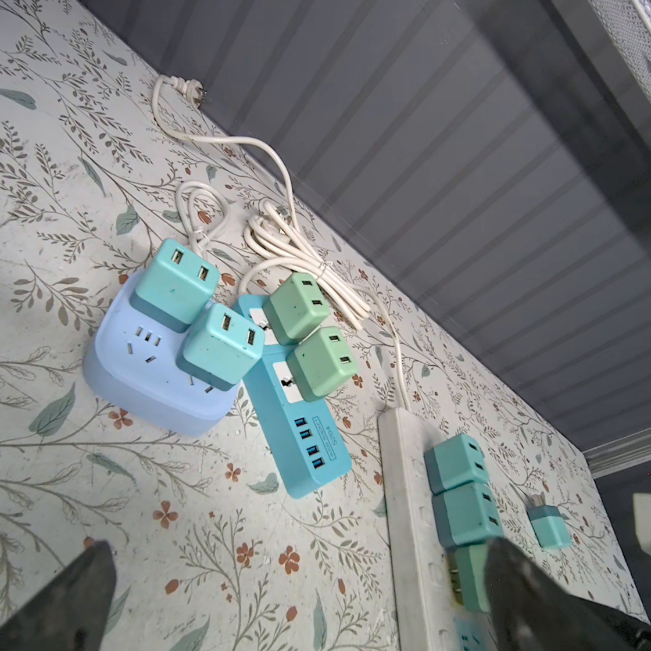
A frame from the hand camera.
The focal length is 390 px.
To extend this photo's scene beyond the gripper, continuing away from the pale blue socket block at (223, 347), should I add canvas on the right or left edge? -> right
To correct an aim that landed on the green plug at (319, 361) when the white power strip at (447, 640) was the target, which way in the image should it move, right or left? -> right
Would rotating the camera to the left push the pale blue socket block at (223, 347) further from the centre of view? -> no
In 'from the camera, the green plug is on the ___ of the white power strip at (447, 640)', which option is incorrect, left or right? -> right
